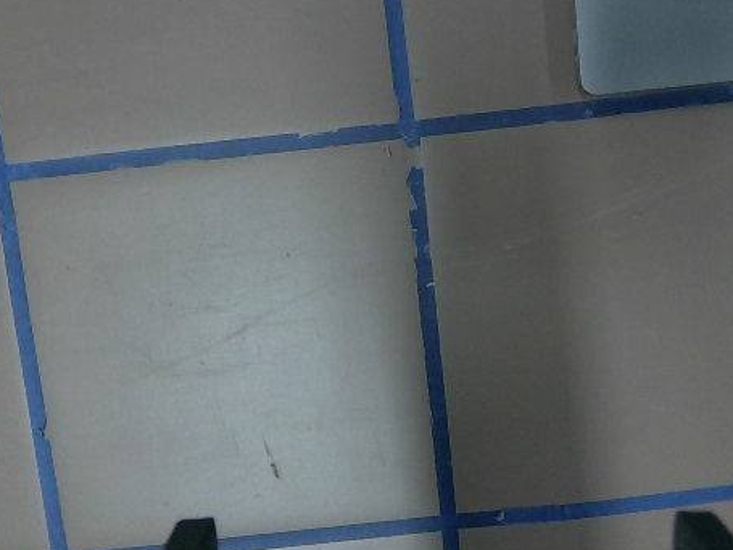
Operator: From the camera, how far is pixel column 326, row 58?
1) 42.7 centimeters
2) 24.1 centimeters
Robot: 1
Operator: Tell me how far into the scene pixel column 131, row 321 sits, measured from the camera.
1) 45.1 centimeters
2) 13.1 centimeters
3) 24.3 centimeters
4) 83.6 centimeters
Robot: 1
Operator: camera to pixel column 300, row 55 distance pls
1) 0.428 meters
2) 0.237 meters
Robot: 1
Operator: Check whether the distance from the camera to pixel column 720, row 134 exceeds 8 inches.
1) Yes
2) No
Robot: 1
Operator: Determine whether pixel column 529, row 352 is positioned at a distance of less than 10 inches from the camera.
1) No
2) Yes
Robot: 1
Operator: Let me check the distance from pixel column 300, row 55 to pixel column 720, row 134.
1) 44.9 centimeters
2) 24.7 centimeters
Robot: 2
